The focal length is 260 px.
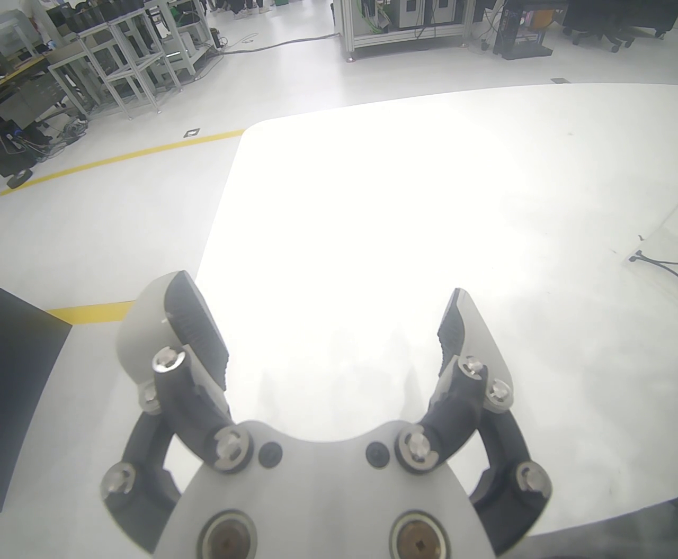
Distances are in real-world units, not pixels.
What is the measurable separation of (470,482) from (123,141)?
3280 millimetres

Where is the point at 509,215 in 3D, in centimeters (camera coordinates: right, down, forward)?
(20.2, -7.2, 27.7)

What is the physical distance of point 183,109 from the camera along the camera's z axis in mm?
2453

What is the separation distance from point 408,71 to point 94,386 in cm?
312.4

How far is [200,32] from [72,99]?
187.1cm

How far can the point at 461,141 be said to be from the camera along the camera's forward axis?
0.366 m

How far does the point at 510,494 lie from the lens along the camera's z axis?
0.058 m

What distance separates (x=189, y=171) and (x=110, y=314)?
1118mm

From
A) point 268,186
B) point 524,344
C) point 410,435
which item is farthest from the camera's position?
point 268,186

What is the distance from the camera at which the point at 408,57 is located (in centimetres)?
237.3

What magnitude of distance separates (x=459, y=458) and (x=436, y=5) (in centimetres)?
349.1

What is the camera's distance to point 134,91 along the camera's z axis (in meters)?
2.596

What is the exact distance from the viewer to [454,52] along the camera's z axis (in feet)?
7.655

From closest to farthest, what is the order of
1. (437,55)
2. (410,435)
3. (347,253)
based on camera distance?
(410,435)
(347,253)
(437,55)

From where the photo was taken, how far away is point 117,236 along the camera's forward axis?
4.953ft

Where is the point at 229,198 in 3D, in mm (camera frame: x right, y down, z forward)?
(-142, -115, 359)

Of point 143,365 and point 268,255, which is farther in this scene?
point 268,255

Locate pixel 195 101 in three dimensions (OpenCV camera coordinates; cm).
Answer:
(-138.6, -183.2, 251.7)

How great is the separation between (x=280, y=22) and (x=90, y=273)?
497.4 cm

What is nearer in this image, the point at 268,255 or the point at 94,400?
the point at 268,255

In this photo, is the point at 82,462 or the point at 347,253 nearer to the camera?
the point at 347,253

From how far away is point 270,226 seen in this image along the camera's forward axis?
315 millimetres

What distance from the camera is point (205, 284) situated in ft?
0.912
